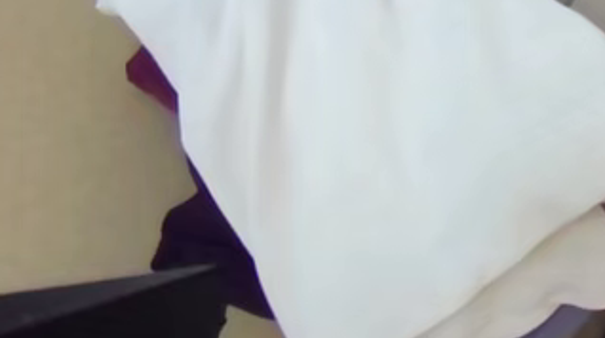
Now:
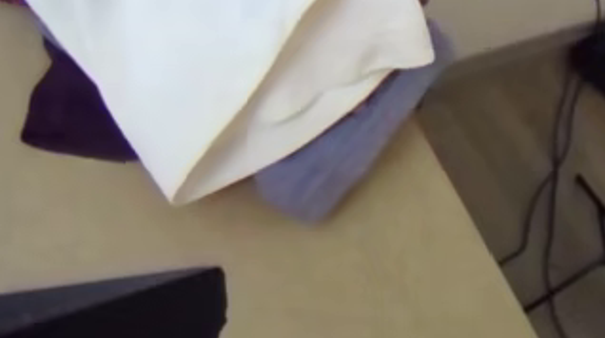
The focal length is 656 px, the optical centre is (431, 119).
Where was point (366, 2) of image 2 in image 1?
[570, 245]
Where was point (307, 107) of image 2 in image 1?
[478, 330]
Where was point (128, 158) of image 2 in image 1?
[265, 316]
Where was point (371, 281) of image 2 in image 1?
out of view
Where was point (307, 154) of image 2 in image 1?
out of view
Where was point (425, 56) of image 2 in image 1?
out of view
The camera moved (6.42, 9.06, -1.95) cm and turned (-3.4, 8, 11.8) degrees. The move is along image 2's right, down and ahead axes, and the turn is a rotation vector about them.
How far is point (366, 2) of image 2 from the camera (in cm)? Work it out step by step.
Match in image 1: (570, 245)
Lens distortion: small
Corrected for the turn = (570, 245) rotated by (3.4, -8, -11.8) degrees = (494, 182)
Disparity in y = 182 − 2 = 180 px
Pixels from centre = 182 − 119 = 63 px
Depth = (focal length × move down − pixels from centre × move ahead) ÷ disparity = (656 × 9.06 − 63 × (-1.95)) ÷ 180 = (5943.36 − (-122.85)) ÷ 180 = 6066.21 ÷ 180 = 33.7 cm
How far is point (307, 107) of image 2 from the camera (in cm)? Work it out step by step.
Match in image 1: (478, 330)
Lens distortion: too large to triangulate
Depth ≈ 34.1 cm
